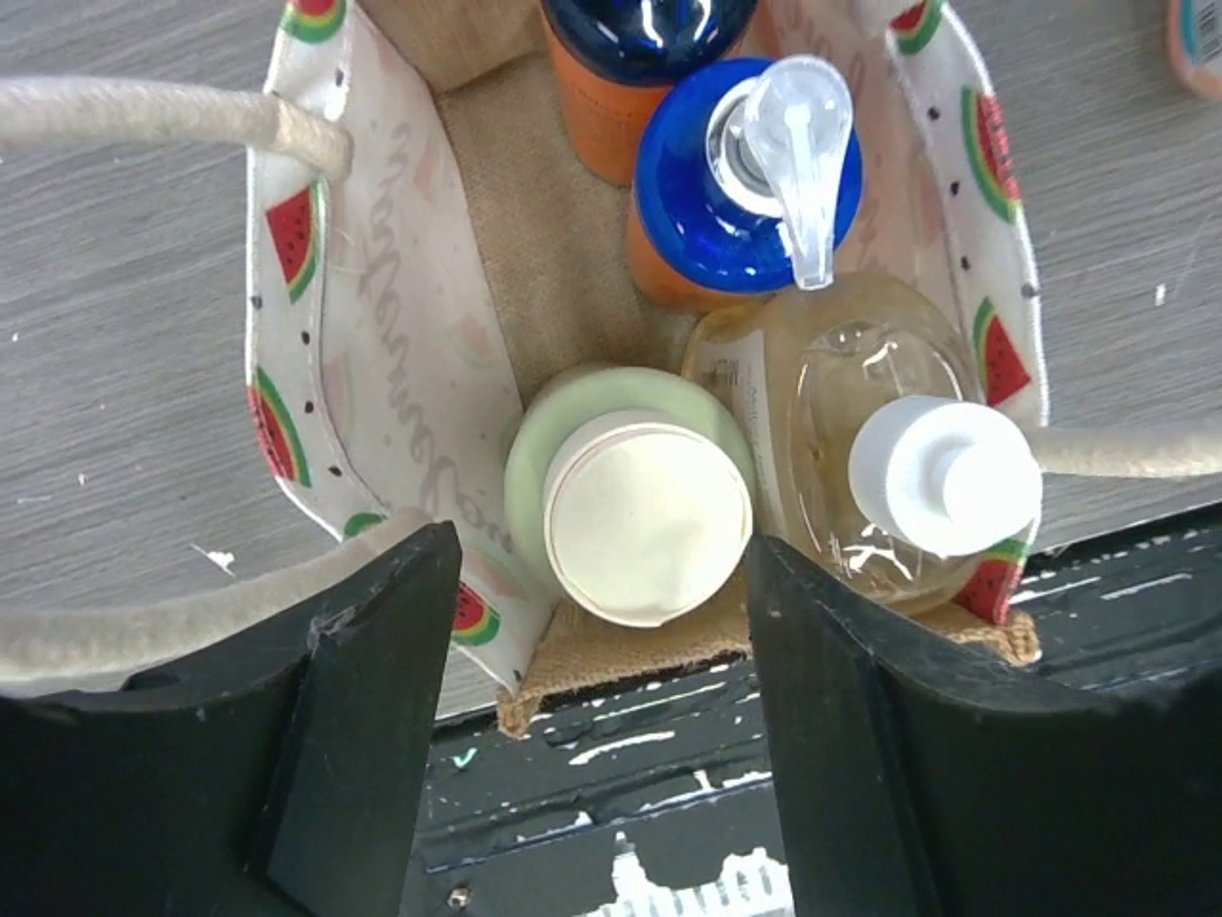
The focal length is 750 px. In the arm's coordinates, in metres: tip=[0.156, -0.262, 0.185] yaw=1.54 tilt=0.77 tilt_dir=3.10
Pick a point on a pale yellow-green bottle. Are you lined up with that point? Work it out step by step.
Pale yellow-green bottle: pixel (646, 520)
Spot straight below the gripper: (600, 527)
Offset right in the picture: about 0.010 m
Offset up in the picture: about 0.001 m
Picture right, in the arm's axes = (cos(yaw), sin(yaw)) = (cos(1.54), sin(1.54)) = (0.031, 1.000)
Picture up, in the arm's axes = (-sin(yaw), cos(yaw)) = (-1.000, 0.031)
Move = offset right * picture right + offset up * picture up = 0.010 * (0.031, 1.000) + 0.001 * (-1.000, 0.031) = (-0.001, 0.010) m
New position = tip + move = (0.156, -0.262) + (-0.001, 0.010) = (0.155, -0.252) m
Distance to move = sqrt((-0.001)^2 + 0.010^2) = 0.010 m
Lined up (within 0.02 m)? 0.010 < 0.02, so yes
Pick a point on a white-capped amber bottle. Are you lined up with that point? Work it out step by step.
White-capped amber bottle: pixel (946, 474)
Spot straight below the gripper: (600, 527)
Offset right in the picture: about 0.063 m
Offset up in the picture: about 0.016 m
Picture right, in the arm's axes = (cos(yaw), sin(yaw)) = (cos(1.54), sin(1.54)) = (0.031, 1.000)
Picture up, in the arm's axes = (-sin(yaw), cos(yaw)) = (-1.000, 0.031)
Move = offset right * picture right + offset up * picture up = 0.063 * (0.031, 1.000) + 0.016 * (-1.000, 0.031) = (-0.014, 0.063) m
New position = tip + move = (0.156, -0.262) + (-0.014, 0.063) = (0.142, -0.199) m
Distance to move = sqrt((-0.014)^2 + 0.063^2) = 0.065 m
Lined up (within 0.02 m)? 0.065 >= 0.02, so no
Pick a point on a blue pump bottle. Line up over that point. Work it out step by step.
Blue pump bottle: pixel (745, 172)
Spot straight below the gripper: (600, 527)
Offset right in the picture: about 0.028 m
Offset up in the picture: about 0.074 m
Picture right, in the arm's axes = (cos(yaw), sin(yaw)) = (cos(1.54), sin(1.54)) = (0.031, 1.000)
Picture up, in the arm's axes = (-sin(yaw), cos(yaw)) = (-1.000, 0.031)
Move = offset right * picture right + offset up * picture up = 0.028 * (0.031, 1.000) + 0.074 * (-1.000, 0.031) = (-0.073, 0.030) m
New position = tip + move = (0.156, -0.262) + (-0.073, 0.030) = (0.083, -0.232) m
Distance to move = sqrt((-0.073)^2 + 0.030^2) = 0.079 m
Lined up to begin with (within 0.02 m)? 0.079 >= 0.02, so no
